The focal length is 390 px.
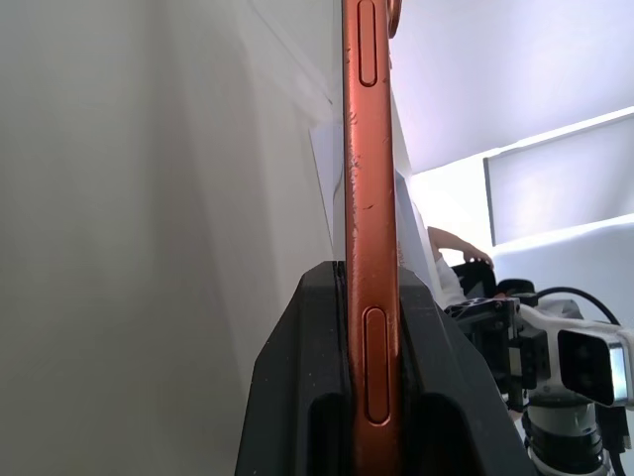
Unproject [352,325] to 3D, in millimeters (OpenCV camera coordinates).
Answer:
(6, 14, 64)

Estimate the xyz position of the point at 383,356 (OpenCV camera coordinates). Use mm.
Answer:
(11, 18, 63)

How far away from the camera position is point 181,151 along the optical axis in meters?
0.129

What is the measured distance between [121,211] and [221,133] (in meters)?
0.067

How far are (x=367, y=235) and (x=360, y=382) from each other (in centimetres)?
2.4

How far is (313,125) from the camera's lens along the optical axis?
0.899 ft

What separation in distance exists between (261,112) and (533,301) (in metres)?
0.267

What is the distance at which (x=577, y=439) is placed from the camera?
0.318 metres

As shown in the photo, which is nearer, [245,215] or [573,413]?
[245,215]

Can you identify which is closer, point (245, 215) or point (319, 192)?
point (245, 215)

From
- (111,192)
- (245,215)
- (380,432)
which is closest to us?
(380,432)

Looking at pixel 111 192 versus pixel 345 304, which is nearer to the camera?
pixel 345 304

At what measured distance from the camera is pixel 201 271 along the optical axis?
12.4 cm

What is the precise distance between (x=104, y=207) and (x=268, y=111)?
12.8 cm

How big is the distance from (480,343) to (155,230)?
241 millimetres

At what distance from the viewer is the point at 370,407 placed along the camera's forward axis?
61 millimetres

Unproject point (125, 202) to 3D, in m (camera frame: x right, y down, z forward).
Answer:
(-0.051, -0.010, 0.102)

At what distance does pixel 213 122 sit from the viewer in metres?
0.153

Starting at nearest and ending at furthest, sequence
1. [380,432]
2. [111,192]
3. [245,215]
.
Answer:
[380,432]
[111,192]
[245,215]

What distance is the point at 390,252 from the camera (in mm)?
66

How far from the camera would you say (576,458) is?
32.0cm

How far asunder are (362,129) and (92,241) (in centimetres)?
6.7

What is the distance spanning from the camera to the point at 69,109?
0.302ft
